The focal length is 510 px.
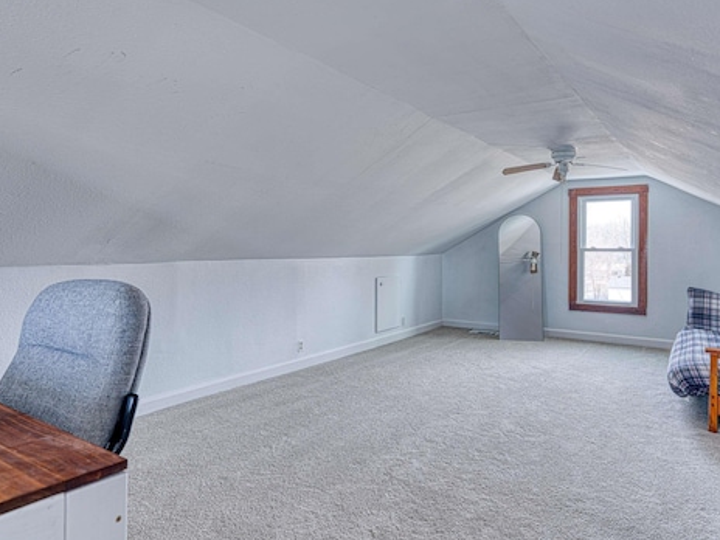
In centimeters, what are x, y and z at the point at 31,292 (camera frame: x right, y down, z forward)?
(-189, 12, 319)

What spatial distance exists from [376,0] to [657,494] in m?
2.50

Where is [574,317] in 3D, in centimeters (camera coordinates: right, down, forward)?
(269, 59, 619)

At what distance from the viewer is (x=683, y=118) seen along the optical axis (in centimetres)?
202

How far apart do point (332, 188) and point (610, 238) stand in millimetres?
4018

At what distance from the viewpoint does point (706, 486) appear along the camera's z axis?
7.93 feet

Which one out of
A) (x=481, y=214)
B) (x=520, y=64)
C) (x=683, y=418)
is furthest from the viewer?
(x=481, y=214)

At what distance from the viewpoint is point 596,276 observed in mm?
6092

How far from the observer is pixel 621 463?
2.72m

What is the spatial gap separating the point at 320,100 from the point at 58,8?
1184mm

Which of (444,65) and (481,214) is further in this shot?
(481,214)

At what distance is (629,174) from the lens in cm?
558

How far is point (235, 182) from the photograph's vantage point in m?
3.09

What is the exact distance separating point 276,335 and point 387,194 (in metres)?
1.60

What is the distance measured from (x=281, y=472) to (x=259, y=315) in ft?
6.28

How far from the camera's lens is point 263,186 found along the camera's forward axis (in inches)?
129

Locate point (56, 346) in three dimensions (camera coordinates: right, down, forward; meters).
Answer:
(-0.79, 0.20, 1.44)

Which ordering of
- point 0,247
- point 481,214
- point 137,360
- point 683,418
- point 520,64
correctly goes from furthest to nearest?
1. point 481,214
2. point 683,418
3. point 0,247
4. point 520,64
5. point 137,360

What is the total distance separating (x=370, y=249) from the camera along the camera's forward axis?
544 centimetres

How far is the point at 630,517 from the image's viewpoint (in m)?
2.16

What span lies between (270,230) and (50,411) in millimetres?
2666

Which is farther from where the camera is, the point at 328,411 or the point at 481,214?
the point at 481,214
